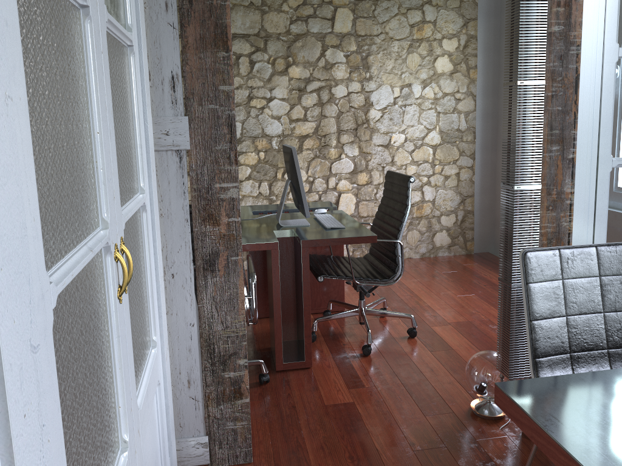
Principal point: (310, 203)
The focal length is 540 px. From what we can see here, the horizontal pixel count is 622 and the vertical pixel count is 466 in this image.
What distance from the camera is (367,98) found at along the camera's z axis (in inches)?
195

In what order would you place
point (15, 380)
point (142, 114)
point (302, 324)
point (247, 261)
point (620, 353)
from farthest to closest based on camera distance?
point (302, 324) > point (247, 261) > point (620, 353) > point (142, 114) > point (15, 380)

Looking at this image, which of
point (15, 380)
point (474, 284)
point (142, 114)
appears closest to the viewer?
point (15, 380)

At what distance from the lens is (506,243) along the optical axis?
2.17 metres

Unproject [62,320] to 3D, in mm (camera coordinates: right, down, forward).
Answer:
(-346, 163, 749)

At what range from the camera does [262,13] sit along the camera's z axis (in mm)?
4689

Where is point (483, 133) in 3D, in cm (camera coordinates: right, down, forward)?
(167, -67, 522)

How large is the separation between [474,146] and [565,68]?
3.20 meters

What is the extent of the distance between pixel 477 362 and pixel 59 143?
7.06ft

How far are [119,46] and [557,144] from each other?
5.36ft

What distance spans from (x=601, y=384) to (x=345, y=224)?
197 cm

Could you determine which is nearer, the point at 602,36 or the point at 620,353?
the point at 620,353

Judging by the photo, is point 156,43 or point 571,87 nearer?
point 156,43

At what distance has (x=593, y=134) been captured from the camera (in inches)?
83.6

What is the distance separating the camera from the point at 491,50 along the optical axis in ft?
16.8

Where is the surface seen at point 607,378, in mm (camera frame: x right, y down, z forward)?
(799, 473, 1449)

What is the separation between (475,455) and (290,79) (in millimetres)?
3491

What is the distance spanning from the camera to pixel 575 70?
2063 millimetres

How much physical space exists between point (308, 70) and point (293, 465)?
137 inches

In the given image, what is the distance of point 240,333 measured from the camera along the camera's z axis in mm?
2092

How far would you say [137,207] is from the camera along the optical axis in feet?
4.44

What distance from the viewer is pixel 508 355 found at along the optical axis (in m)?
2.20
